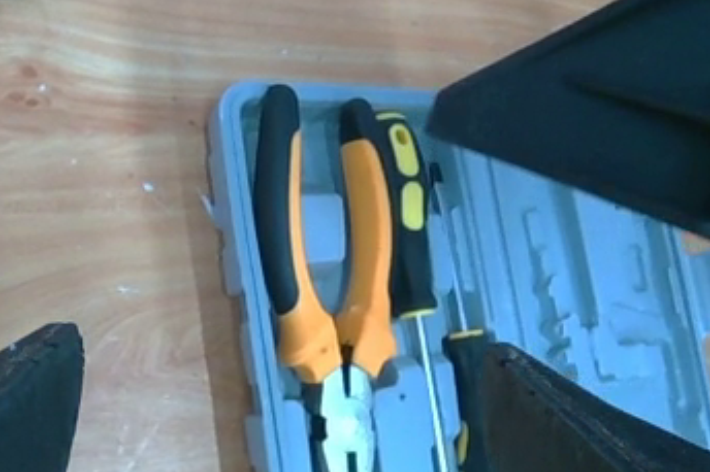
Q1. Compared with the spot now at the image centre, does the yellow-and-black screwdriver near [463, 345] slip out of the picture later or earlier when the camera turns left?
A1. Earlier.

Q2. If this shot were displayed mirrored, like a selfie preview, is the pliers near [339, 351] on the left or right of the yellow-and-black screwdriver near [463, 345]?
A2. Right.

